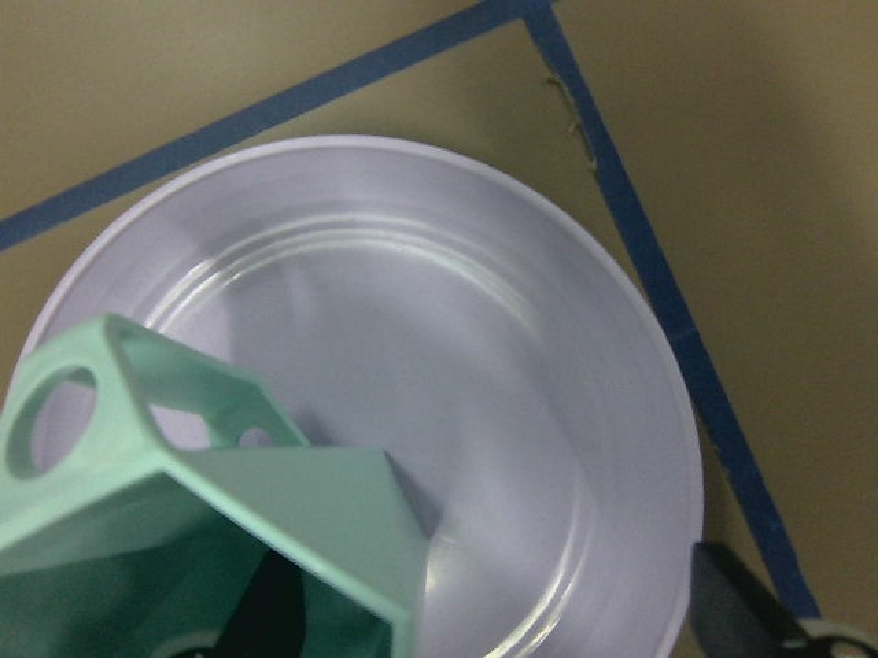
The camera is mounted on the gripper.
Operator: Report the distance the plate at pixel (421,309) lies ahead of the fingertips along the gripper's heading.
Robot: 4.5 centimetres
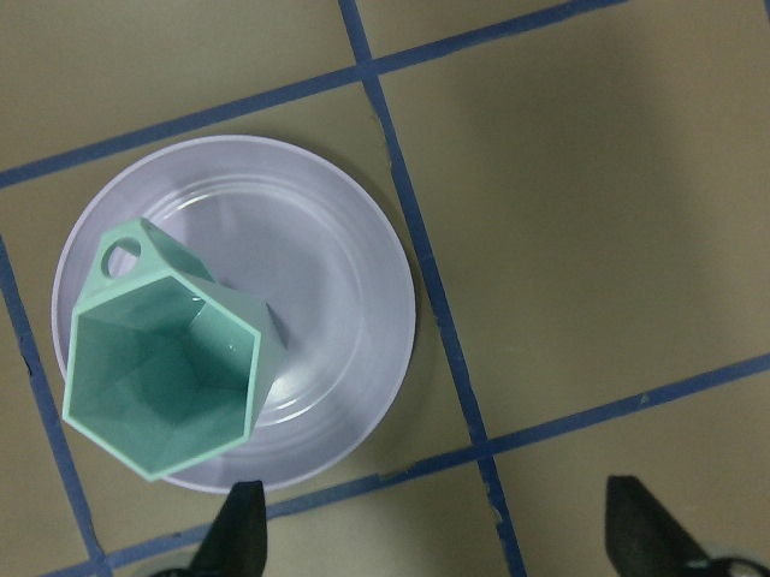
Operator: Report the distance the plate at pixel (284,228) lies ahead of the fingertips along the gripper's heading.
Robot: 17.6 centimetres
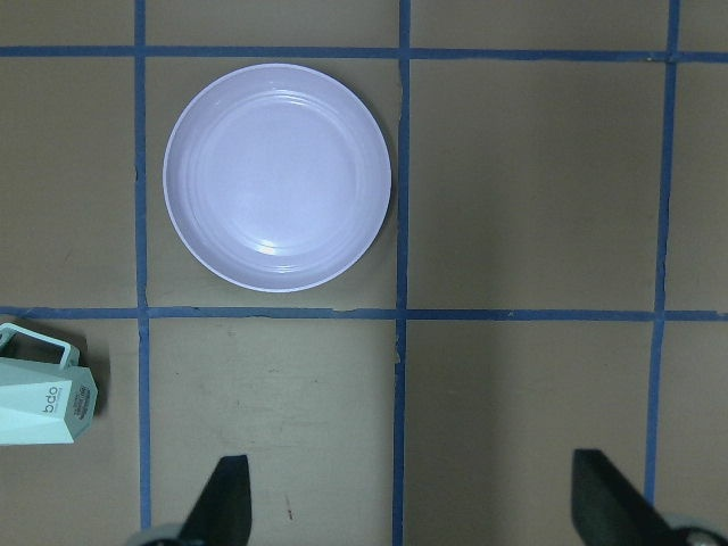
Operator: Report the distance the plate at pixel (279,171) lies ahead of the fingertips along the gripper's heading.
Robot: 33.9 centimetres
